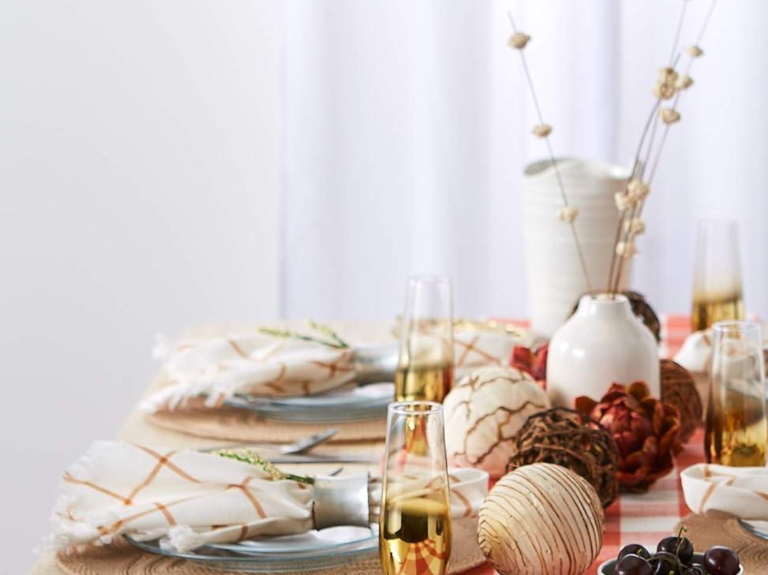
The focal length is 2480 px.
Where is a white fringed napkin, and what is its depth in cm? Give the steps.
Pixel: (192, 498)
Edge pixels: (57, 502), (483, 495)
Size in the image = sqrt((483 - 57)^2 + (502 - 495)^2) = 426 px
True size: about 34.2 cm
Distance from the camera = focal length * true size / size in the image = 2480 * 34.2 / 426 = 199.1 cm
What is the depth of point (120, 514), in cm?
196.8
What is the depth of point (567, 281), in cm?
258.8
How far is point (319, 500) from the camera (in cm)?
201.2
